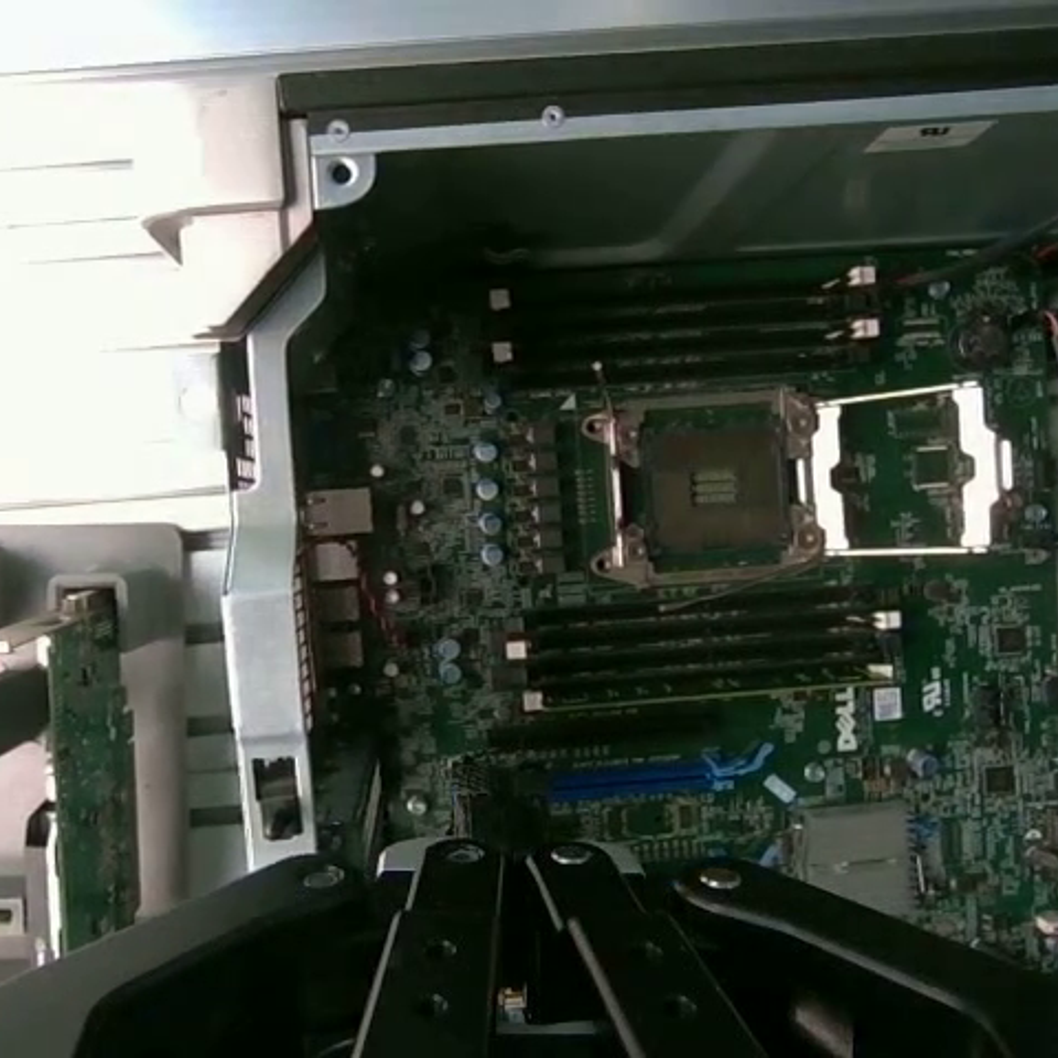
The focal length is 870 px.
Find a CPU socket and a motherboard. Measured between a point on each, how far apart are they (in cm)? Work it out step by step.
CPU socket: pixel (704, 472), depth: about 35.0 cm
Motherboard: pixel (679, 549), depth: about 35.1 cm
Gap across the image: about 3.3 cm
Depth gap = 35.1 - 35.0 = 0.1 cm
Straight-line distance = sqrt(gap across the image^2 + depth gap^2) = sqrt(3.3^2 + 0.1^2) = 3.3 cm
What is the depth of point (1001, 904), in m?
0.361
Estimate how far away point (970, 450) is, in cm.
30.6
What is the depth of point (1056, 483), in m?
0.359
